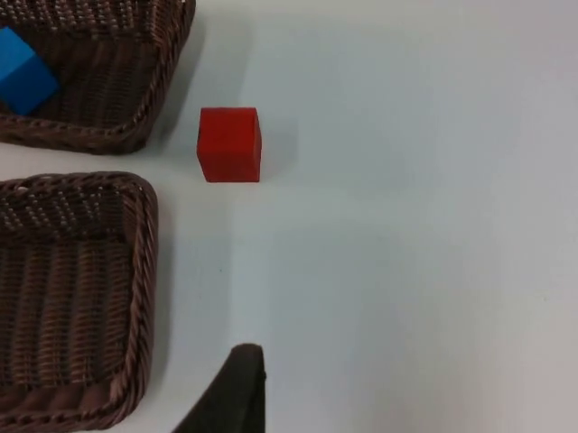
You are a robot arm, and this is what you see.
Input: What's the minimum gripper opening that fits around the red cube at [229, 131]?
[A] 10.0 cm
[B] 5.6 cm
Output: B
